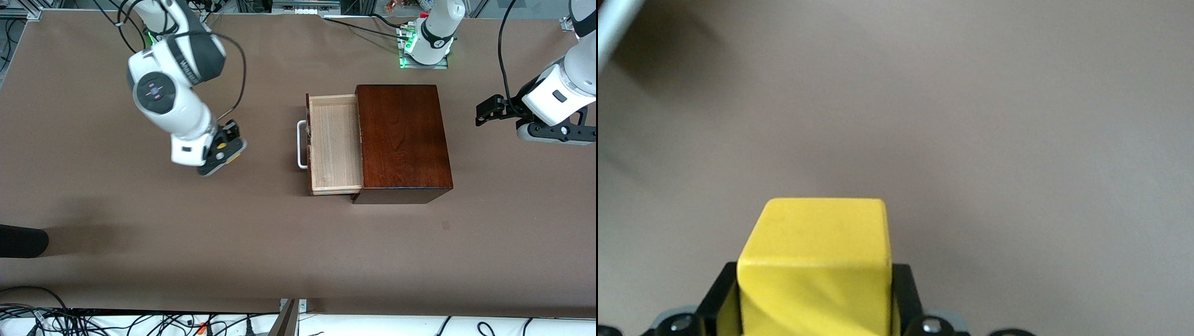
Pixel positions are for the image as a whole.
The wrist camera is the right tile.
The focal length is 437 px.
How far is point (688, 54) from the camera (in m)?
0.416
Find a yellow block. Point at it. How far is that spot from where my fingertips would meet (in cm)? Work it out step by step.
Where the fingertips would meet: pixel (821, 288), depth ≈ 16.4 cm
Yellow block: pixel (815, 289), depth ≈ 13.5 cm
Forward = object depth - fingertip depth = 13.5 - 16.4 = -2.9 cm
Right of the fingertips ≈ 0.0 cm
Down from the fingertips ≈ -1.0 cm
Total distance = sqrt(forward^2 + right^2 + down^2) = sqrt((-2.9)^2 + 0.0^2 + (-1.0)^2) = 3.1 cm
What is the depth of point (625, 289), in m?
0.470
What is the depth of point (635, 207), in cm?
45.1
